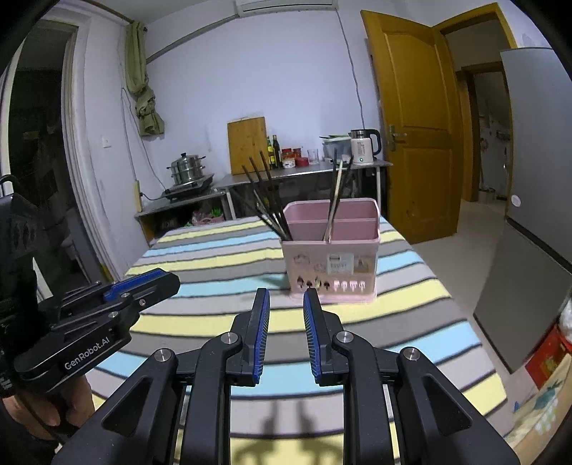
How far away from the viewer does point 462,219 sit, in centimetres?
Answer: Looks like 192.9 centimetres.
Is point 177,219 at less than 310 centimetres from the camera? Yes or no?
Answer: yes
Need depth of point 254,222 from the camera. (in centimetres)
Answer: 71.4 centimetres from the camera.
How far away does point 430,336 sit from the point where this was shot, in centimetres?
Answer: That's 23.2 centimetres.
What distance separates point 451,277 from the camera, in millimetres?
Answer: I'd estimate 1232 millimetres.
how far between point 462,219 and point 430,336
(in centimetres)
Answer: I'd say 255.0 centimetres.
